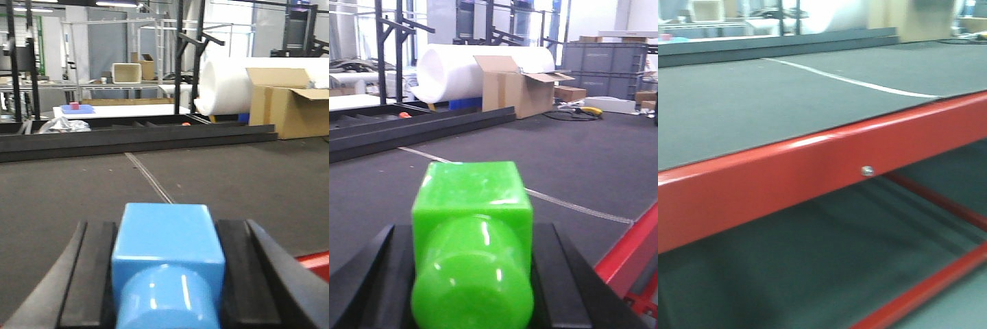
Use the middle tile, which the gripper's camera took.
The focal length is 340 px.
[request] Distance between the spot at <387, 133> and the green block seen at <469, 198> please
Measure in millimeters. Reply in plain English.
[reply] It's about 1288mm.
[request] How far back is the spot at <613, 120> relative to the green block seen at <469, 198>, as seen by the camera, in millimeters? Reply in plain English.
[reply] My estimate is 1735mm.
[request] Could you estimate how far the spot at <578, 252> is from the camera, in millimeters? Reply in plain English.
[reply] Around 93mm.
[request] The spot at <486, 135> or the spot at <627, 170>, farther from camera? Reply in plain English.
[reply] It's the spot at <486, 135>.
